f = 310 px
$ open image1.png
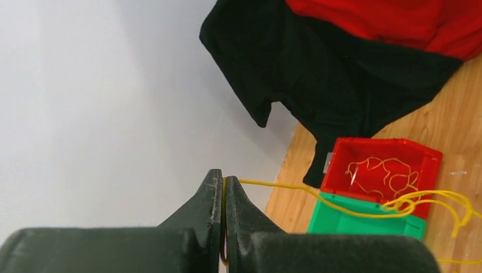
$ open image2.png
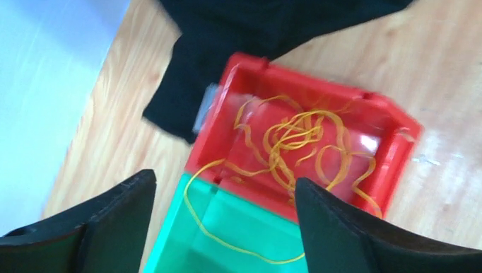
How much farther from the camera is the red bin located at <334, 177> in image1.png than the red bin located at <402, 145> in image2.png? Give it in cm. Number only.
35.6
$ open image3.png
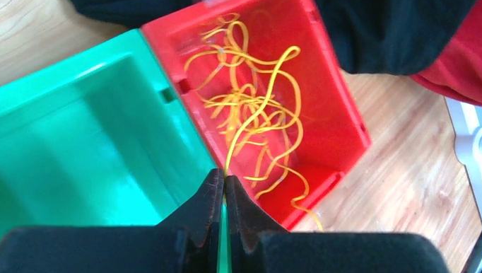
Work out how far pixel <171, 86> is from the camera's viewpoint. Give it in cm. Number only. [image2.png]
38.0
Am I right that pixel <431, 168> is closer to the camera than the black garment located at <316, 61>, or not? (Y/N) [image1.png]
Y
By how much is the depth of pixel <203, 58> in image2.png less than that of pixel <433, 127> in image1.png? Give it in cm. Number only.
30.0
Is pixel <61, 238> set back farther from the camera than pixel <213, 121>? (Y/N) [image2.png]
N
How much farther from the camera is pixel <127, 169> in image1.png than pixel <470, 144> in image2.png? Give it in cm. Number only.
31.4
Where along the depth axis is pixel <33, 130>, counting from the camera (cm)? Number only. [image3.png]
18.0
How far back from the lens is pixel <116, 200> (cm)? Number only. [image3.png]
20.6
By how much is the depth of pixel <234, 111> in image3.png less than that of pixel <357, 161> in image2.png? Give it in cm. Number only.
7.3
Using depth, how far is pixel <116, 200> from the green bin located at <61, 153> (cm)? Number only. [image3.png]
4.8
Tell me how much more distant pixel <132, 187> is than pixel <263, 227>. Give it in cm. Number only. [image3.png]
12.8
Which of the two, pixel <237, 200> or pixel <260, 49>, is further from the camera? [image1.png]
pixel <260, 49>
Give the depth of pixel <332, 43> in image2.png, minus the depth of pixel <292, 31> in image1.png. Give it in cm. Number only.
-24.4
